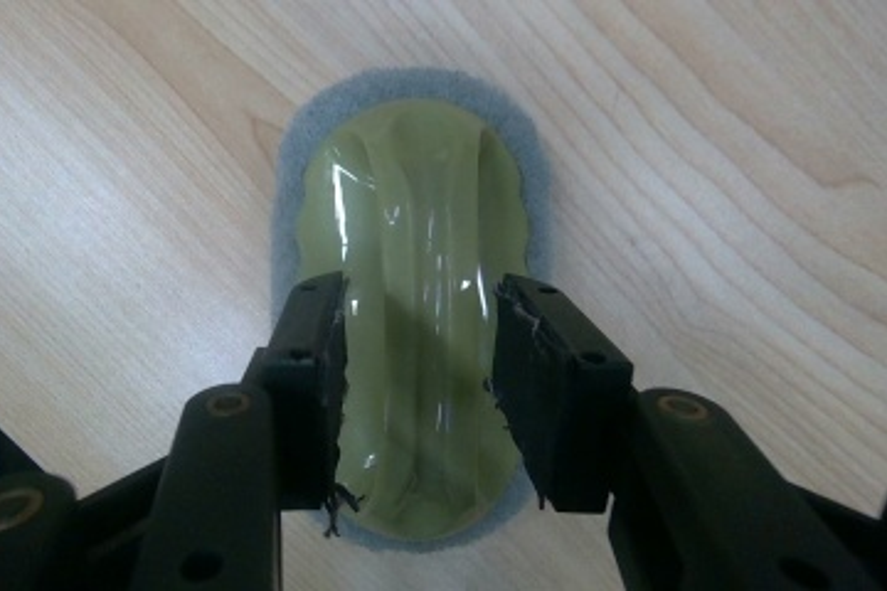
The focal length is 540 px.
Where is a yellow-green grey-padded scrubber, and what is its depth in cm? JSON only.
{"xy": [415, 220], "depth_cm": 10.9}
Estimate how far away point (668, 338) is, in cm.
17.3
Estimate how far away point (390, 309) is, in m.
0.108
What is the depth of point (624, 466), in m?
0.070
